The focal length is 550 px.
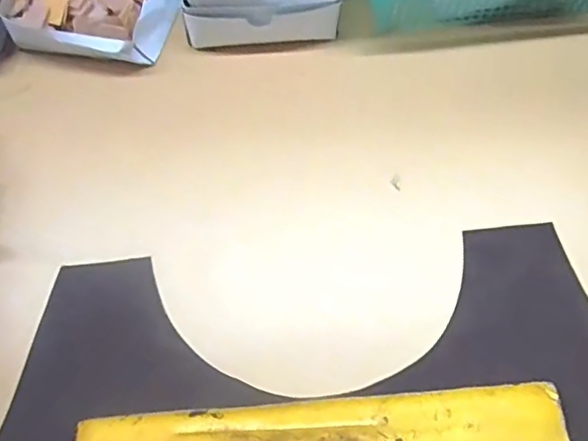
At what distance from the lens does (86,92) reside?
1.463ft

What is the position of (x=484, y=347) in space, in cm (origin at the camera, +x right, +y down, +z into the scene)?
(11.6, 7.7, 33.6)

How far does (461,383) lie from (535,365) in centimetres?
4.5

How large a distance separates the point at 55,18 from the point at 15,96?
7.2 cm

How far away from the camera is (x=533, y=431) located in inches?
12.11

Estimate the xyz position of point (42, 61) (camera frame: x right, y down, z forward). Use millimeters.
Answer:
(-214, -135, 459)

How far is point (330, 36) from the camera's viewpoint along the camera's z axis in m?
0.465

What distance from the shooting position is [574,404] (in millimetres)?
313

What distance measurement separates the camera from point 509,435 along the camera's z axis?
30.8 centimetres

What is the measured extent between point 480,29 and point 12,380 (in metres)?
0.455

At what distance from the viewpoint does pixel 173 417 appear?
31.8cm

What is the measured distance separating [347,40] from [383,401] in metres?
0.306

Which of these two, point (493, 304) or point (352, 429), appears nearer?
point (352, 429)

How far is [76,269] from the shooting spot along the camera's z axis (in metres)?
0.371

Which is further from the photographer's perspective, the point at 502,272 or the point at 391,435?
the point at 502,272

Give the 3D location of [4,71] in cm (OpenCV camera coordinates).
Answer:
(-24.3, -12.5, 45.3)

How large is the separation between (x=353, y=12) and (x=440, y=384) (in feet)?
0.999

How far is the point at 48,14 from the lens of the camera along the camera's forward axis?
43.6 cm

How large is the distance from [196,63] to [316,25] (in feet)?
0.357

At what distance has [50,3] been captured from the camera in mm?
439
